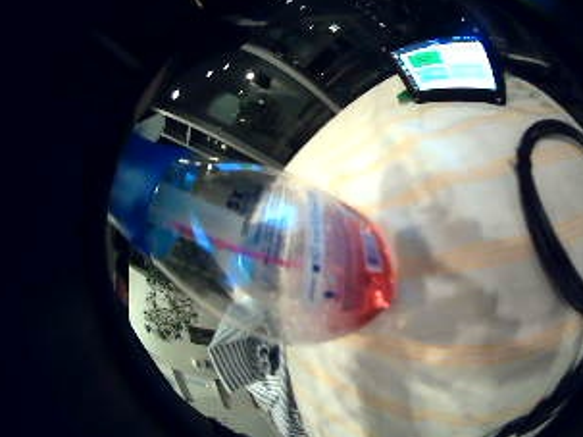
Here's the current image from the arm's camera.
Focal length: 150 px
Give the depth of point (320,272) relative to the camera.
1. 2.5 in 2. 3.7 in

1

what's the real distance point (320,272) to point (314,310)
(in inches)

0.8 in

Judging by depth only, is point (441,233) nearer to the viewer than point (401,233)?
1. No 2. Yes

2

Given 1.3 in, is point (245,224) nearer the camera than that?
1. Yes 2. No

2

please estimate depth for point (297,235)
1. 2.6 in 2. 5.3 in

1

Any idea how far point (304,260) is from point (245,224)?
1. 0.7 in 2. 1.2 in

2

does point (314,310) sit further than 4.4 in away from the lens
1. No 2. Yes

1

